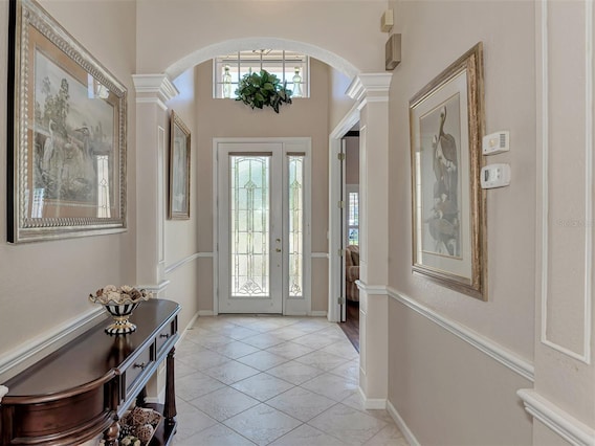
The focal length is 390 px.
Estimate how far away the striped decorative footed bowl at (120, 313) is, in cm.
168.5
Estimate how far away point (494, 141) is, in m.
1.340
